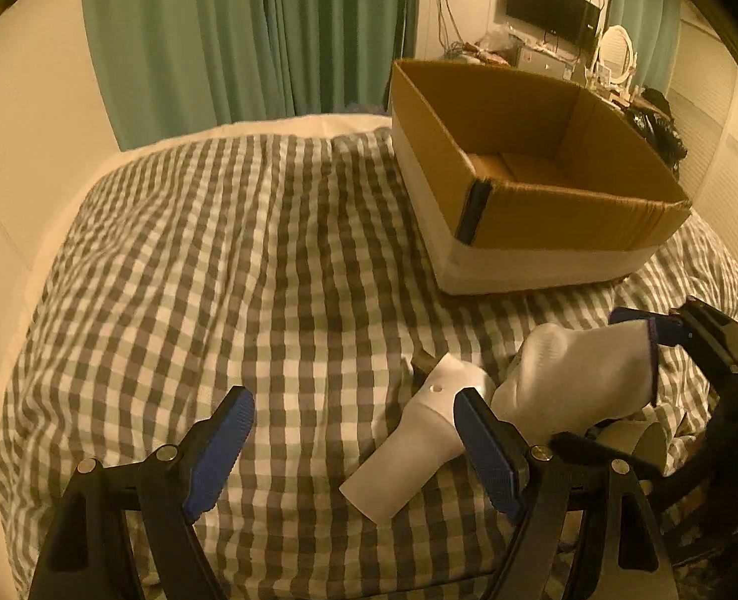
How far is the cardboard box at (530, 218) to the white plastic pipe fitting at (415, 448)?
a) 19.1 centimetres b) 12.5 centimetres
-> b) 12.5 centimetres
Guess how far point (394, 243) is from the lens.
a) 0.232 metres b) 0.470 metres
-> a) 0.232 metres
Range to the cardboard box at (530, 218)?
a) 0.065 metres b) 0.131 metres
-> b) 0.131 metres
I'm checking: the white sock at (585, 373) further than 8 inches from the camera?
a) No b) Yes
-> a) No
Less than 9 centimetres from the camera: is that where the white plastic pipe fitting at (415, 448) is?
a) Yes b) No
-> b) No
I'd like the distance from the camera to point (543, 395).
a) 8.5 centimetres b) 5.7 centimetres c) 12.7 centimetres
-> c) 12.7 centimetres
